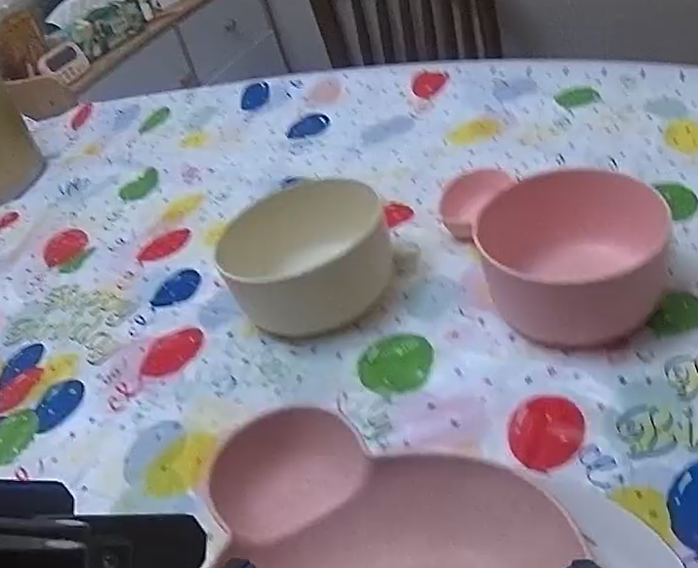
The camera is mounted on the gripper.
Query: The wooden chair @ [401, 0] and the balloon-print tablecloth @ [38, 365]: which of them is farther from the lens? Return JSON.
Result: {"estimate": "wooden chair"}
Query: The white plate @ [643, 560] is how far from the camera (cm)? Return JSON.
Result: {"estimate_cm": 24.7}
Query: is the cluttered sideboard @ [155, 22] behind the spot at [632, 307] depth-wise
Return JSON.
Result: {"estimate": true}
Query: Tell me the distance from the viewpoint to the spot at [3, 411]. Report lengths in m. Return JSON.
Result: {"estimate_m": 0.499}
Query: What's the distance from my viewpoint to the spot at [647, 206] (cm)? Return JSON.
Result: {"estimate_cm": 39.6}
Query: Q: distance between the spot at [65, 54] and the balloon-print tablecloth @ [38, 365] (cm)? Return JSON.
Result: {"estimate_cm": 75.8}
